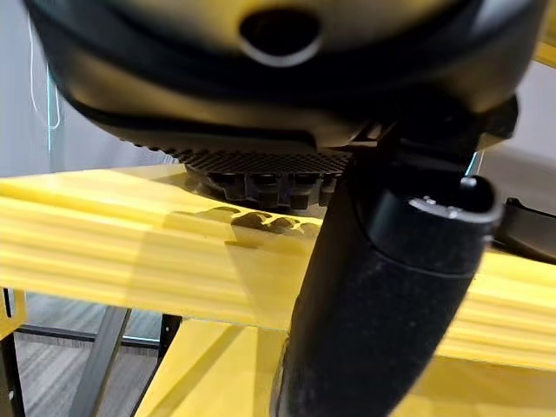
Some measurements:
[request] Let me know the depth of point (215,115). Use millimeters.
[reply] around 56 mm
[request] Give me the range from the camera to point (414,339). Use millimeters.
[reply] around 72 mm
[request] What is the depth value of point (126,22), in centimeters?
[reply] around 4.1 cm
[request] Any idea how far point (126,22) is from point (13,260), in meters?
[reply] around 0.133 m
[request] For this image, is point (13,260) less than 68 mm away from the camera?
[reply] no
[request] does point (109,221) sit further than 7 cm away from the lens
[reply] yes
